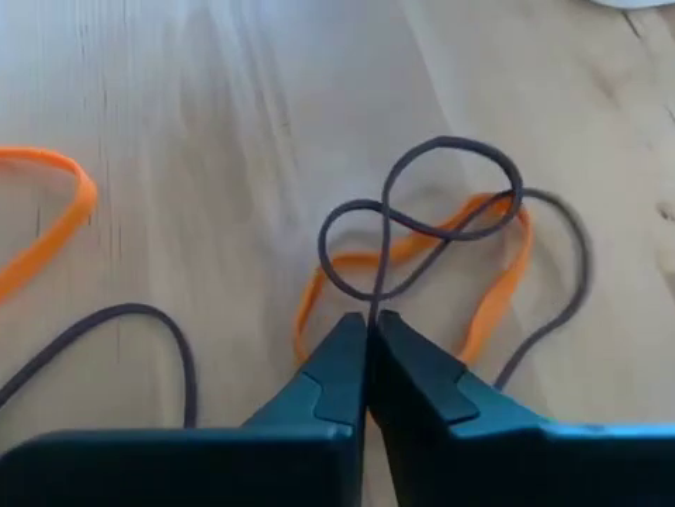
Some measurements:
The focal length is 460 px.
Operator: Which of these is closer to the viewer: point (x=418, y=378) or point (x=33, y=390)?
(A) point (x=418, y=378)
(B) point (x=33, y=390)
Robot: (A)
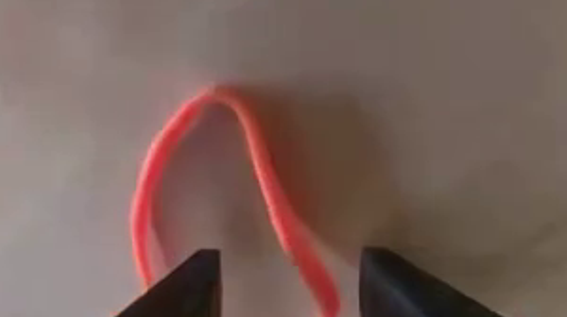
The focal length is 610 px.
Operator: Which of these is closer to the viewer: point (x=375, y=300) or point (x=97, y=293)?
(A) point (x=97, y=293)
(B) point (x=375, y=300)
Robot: (B)
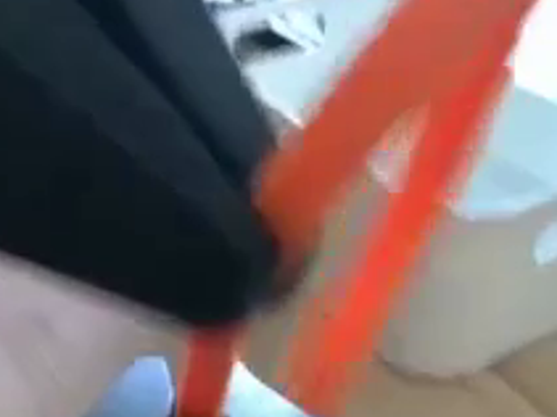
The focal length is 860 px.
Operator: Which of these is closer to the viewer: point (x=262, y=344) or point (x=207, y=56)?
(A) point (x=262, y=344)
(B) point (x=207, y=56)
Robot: (B)
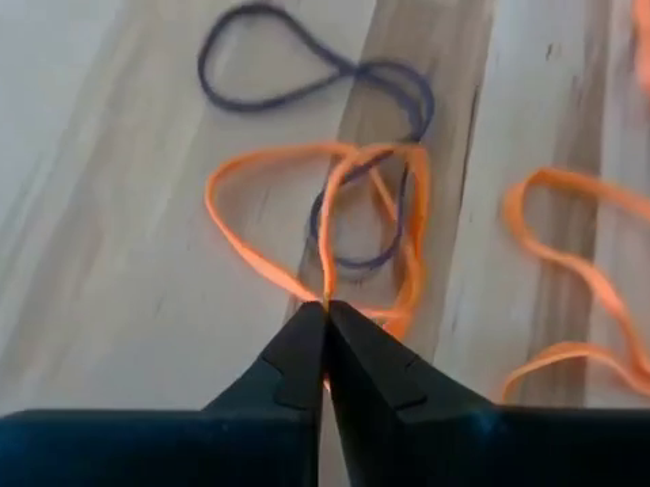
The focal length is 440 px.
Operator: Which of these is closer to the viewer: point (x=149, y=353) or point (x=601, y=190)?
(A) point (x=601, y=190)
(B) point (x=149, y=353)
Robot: (B)
